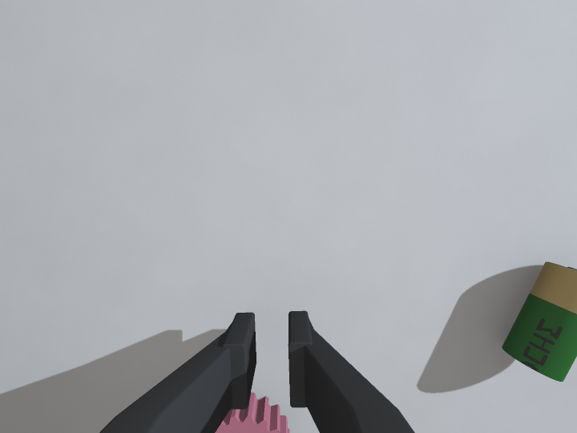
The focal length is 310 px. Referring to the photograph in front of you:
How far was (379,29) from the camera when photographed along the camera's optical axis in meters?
0.151

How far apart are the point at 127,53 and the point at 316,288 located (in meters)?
0.148

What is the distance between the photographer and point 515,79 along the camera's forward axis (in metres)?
0.155

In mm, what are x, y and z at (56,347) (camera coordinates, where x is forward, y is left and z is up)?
(166, 122, -69)

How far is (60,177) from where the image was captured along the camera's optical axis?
0.513 ft

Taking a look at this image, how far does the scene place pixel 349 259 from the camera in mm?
163

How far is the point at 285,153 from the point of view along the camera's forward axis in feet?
0.514

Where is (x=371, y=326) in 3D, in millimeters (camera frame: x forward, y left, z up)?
(167, -44, -59)

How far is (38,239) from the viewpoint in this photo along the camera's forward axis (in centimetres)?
15.9

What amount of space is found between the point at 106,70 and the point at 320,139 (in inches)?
4.28

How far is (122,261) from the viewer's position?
0.529 feet

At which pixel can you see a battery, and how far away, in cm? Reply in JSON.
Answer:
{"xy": [547, 324], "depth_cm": 14.6}

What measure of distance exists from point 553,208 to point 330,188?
0.116 m

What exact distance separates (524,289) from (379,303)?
77mm

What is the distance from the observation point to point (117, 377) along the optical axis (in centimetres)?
16.8
